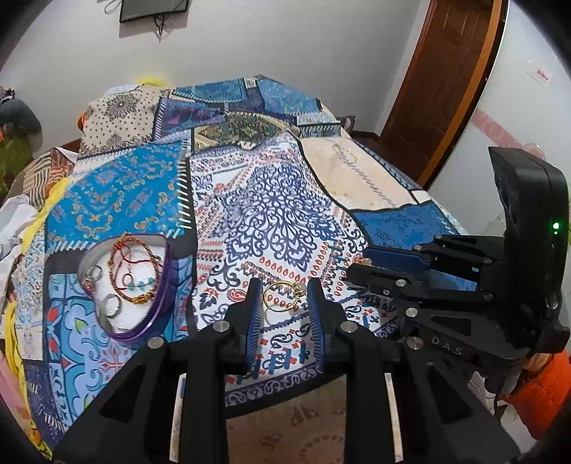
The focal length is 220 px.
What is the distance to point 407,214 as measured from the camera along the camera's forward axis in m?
0.267

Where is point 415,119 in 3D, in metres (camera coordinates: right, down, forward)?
(1.144, -0.980, 1.514)

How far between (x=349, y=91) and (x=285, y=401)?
2.018 meters

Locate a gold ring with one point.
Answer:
[283,297]

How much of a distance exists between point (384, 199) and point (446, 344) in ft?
0.817

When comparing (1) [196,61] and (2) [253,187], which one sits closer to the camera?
(2) [253,187]

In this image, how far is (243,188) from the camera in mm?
238

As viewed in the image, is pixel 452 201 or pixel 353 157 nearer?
pixel 353 157

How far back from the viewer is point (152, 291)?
0.144 m

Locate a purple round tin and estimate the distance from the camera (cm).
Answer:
(157, 307), 13.8 cm

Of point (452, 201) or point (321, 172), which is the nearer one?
point (321, 172)

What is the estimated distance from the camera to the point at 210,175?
275mm

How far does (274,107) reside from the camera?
0.610 metres

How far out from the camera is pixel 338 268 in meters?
0.180

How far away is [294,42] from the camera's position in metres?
1.077

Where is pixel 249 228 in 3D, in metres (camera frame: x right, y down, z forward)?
(-0.031, -0.002, 0.183)

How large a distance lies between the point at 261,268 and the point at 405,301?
0.105 m

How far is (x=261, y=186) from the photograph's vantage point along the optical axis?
220 mm

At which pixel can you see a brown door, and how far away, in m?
(439, 82), 1.139 m

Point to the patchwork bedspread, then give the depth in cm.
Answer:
(278, 200), 20.8 cm

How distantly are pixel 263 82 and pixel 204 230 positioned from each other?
70.7cm
